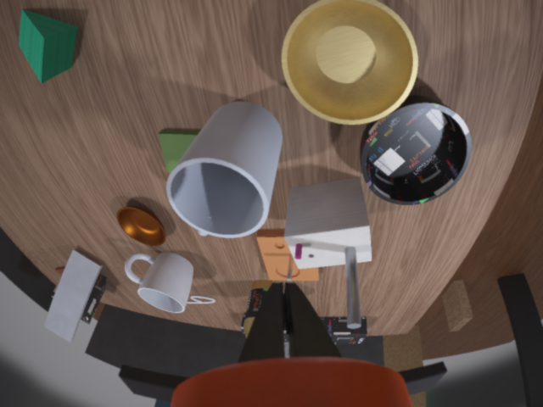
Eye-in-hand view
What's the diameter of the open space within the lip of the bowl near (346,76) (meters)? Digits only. 0.082
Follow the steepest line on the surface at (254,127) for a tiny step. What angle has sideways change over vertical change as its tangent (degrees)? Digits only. 0
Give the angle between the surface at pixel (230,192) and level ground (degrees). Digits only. 90
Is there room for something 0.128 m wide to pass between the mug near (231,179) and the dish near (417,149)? No
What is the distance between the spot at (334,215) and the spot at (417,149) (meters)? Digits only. 0.096
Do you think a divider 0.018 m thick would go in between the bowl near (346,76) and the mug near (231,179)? Yes
